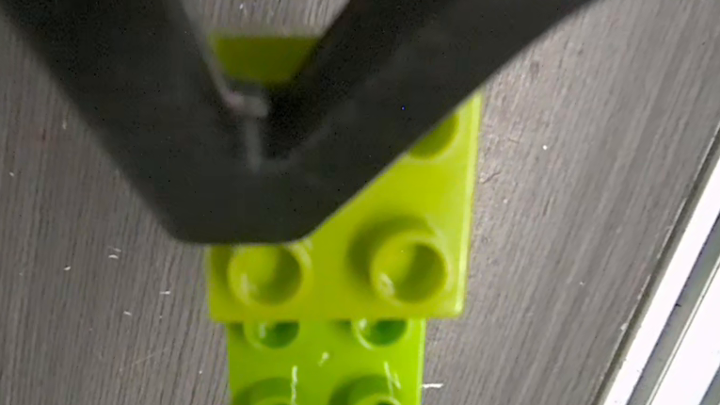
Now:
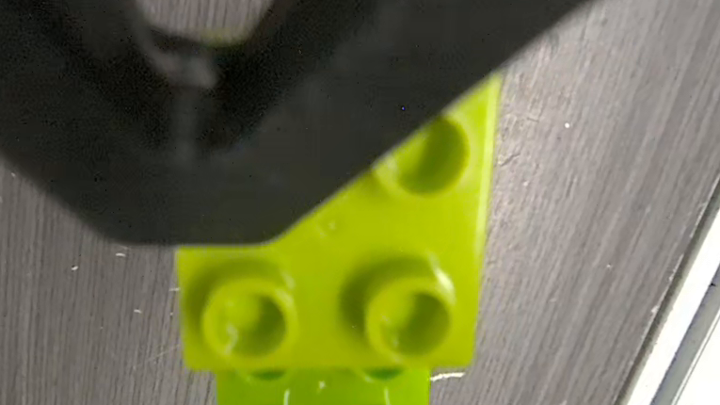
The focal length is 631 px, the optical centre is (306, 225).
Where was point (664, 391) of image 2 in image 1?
out of view
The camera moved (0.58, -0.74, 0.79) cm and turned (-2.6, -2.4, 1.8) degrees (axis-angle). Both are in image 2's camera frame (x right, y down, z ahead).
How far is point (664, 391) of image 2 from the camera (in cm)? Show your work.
Match in image 1: out of view, so can't triangulate
Depth ~ 24.4 cm
